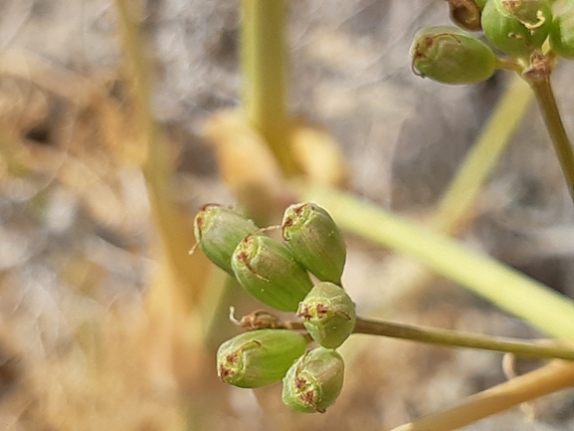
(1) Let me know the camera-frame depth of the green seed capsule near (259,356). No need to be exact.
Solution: 5cm.
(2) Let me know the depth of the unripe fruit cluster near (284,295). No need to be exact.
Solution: 6cm.
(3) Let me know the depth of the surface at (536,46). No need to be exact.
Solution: 5cm.
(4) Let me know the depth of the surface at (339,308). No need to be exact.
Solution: 5cm.
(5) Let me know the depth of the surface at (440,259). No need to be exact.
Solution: 8cm.
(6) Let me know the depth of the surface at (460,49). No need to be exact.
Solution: 5cm.
